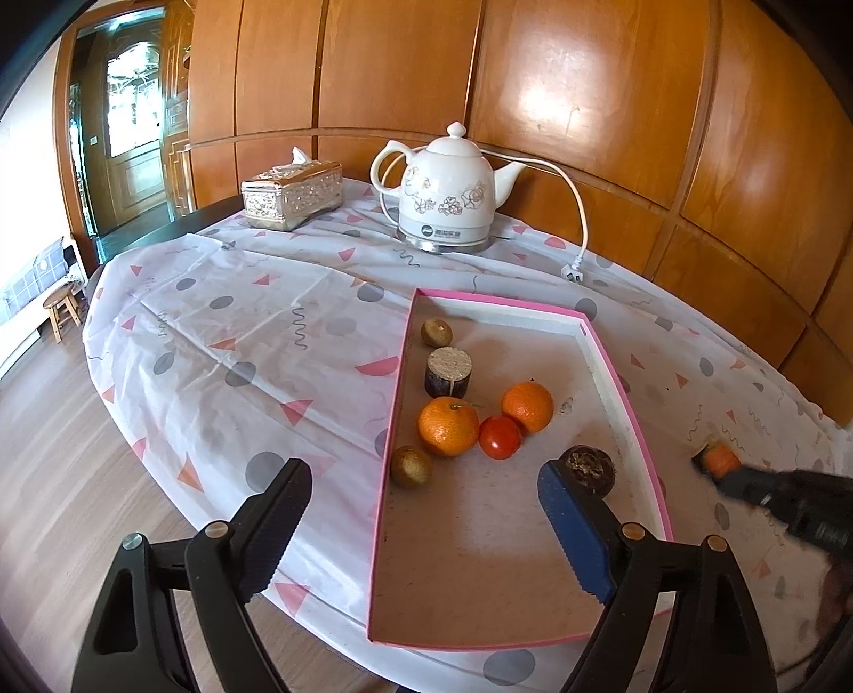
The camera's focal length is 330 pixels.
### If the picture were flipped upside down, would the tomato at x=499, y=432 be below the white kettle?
no

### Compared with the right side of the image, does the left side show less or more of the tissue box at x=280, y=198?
more

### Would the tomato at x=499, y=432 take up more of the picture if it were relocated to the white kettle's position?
no

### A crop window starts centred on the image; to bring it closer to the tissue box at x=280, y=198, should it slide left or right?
left

